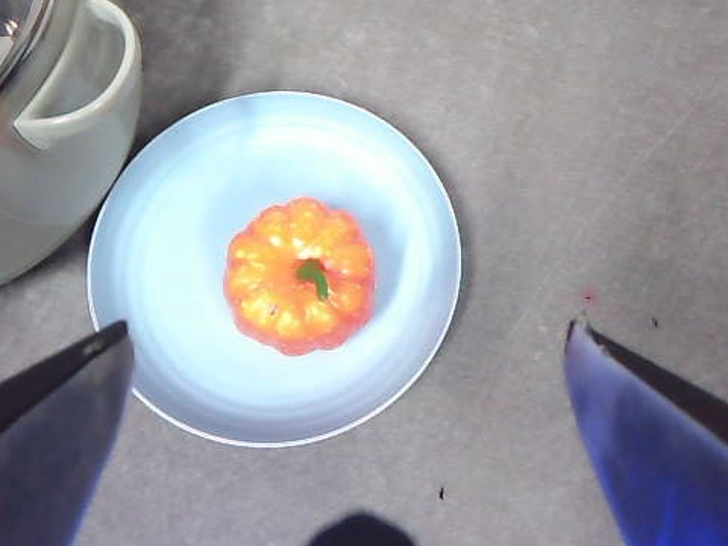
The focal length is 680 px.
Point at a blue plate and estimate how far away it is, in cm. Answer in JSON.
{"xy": [164, 270], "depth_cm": 38.8}
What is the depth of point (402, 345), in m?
0.370
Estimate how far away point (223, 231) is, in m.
0.398
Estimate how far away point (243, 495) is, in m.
0.349
